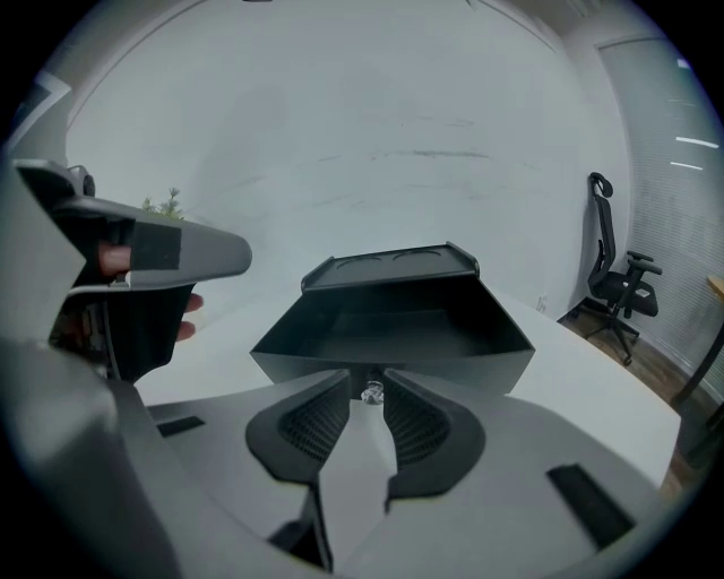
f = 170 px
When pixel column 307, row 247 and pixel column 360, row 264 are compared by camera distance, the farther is pixel column 307, row 247.
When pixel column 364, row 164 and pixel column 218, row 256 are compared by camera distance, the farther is pixel column 364, row 164.
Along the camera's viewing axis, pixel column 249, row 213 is 36.5 centimetres out.
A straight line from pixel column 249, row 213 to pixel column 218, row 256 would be 40.9 centimetres long.
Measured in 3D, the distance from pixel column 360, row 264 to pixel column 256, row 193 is 33.1 centimetres.
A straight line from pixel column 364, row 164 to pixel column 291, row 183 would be 18.8 centimetres long.
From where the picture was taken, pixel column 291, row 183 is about 36.1 centimetres away.
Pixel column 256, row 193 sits 35.1 centimetres from the camera.
